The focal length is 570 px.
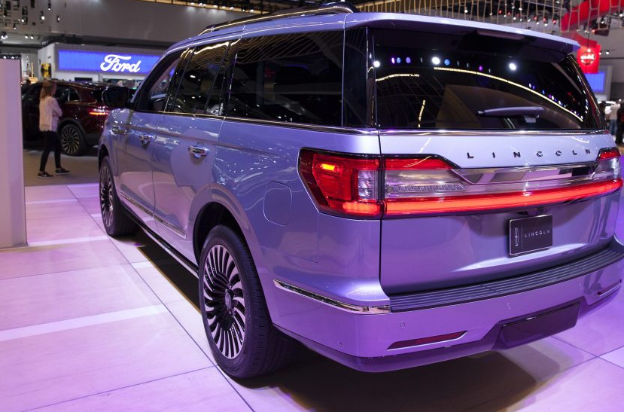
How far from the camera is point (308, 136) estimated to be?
7.27ft

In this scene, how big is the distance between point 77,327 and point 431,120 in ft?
8.44

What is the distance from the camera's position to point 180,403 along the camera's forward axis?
2.67 metres

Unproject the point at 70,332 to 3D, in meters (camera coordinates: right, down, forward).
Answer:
(-1.46, 0.76, 3.43)

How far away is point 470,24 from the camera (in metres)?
2.31

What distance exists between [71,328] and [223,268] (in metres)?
1.28

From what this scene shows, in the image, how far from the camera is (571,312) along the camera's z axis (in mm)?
2475

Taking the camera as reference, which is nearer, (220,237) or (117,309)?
(220,237)

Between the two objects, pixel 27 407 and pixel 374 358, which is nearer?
pixel 374 358

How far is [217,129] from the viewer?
9.52 feet

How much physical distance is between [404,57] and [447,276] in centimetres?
86

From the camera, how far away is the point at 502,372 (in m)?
3.05

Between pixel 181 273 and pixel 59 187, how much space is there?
4914 mm

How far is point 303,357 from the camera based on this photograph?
3157mm

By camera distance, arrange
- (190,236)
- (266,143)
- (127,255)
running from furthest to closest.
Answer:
(127,255)
(190,236)
(266,143)

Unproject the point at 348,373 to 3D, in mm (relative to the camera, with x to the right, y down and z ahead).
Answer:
(191, 887, 2997)

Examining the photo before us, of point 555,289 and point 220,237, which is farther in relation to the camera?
point 220,237

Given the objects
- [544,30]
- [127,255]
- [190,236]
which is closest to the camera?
[190,236]

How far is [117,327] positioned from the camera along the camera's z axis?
352cm

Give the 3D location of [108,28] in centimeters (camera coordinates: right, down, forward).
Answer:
(-780, -679, 2167)

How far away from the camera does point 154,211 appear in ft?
12.9

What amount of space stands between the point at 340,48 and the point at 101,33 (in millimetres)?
21829

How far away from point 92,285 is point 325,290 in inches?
109
